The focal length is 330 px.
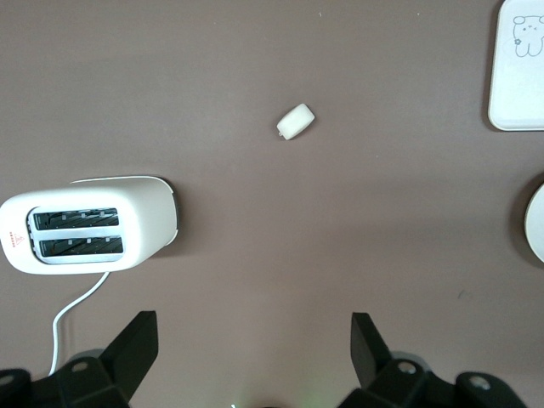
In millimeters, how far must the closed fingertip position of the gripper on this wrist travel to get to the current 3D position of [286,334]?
538

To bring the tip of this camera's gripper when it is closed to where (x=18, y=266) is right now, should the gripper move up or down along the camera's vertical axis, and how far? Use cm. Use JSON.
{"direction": "down", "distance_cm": 2.6}

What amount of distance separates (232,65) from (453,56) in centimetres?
38.5

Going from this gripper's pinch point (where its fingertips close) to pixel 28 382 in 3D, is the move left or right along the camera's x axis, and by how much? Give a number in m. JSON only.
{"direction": "left", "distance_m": 0.065}

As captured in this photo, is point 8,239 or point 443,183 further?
point 443,183

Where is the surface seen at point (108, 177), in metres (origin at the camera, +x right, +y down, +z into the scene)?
(-0.318, -0.058, 0.627)

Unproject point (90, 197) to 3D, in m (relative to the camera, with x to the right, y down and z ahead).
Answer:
(-0.265, -0.014, 0.471)

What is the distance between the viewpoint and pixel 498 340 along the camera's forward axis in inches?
25.44

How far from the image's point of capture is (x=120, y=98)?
60.2cm

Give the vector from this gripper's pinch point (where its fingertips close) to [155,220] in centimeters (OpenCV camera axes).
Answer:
(-18.2, -4.1, 36.5)

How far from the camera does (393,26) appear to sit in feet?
1.843

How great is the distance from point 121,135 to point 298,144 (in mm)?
332

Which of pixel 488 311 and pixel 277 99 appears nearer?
pixel 277 99

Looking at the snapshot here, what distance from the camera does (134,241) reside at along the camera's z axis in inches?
19.12

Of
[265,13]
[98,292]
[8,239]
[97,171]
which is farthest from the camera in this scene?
[98,292]

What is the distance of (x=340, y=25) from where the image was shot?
56.5cm

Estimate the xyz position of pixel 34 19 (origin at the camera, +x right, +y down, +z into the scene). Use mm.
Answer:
(-430, -337, 586)

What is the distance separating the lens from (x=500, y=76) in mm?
565

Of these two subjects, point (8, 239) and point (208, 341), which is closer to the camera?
point (8, 239)

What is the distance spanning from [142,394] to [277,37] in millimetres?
769

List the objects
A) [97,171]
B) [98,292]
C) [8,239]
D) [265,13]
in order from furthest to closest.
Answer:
[98,292]
[97,171]
[265,13]
[8,239]

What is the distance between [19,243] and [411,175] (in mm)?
645

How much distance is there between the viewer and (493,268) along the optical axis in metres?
0.623

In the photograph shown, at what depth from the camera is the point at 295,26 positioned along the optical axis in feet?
1.866

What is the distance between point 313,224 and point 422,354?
0.349 meters

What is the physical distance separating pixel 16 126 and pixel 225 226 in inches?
17.29

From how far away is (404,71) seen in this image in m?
0.573
